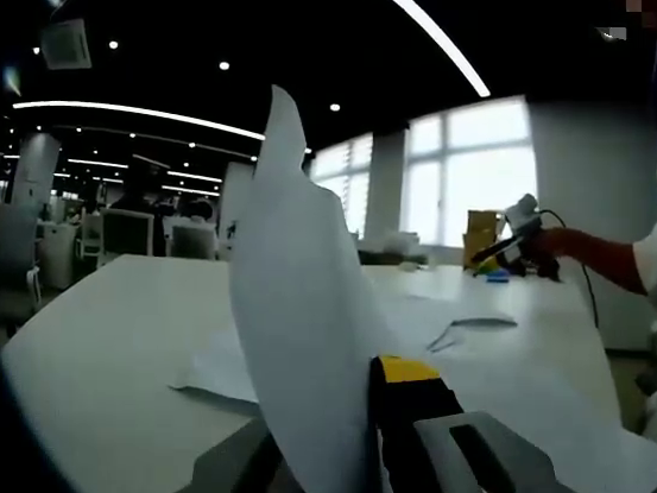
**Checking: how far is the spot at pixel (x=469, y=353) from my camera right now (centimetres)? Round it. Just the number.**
25

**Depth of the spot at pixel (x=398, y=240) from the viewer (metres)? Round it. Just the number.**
2.68

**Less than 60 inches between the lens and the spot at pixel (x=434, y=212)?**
no

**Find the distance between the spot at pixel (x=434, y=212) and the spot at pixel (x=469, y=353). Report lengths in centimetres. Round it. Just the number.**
282

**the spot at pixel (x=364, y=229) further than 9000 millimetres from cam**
no

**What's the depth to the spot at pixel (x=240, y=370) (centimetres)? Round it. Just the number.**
20

